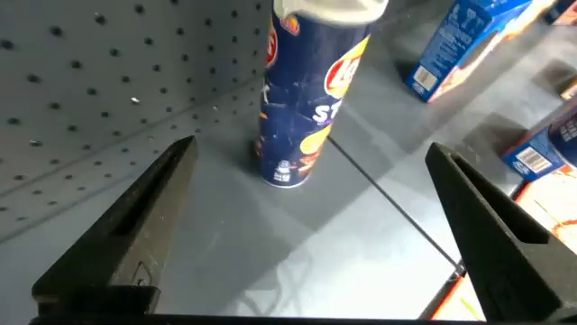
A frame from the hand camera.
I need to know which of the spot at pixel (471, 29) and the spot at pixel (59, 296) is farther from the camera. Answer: the spot at pixel (471, 29)
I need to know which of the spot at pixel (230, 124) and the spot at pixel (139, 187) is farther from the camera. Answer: the spot at pixel (230, 124)
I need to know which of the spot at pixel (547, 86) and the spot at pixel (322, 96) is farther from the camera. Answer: the spot at pixel (547, 86)
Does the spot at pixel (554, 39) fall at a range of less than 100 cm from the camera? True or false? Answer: true
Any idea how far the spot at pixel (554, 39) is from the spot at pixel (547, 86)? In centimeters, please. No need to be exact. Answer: 14 cm
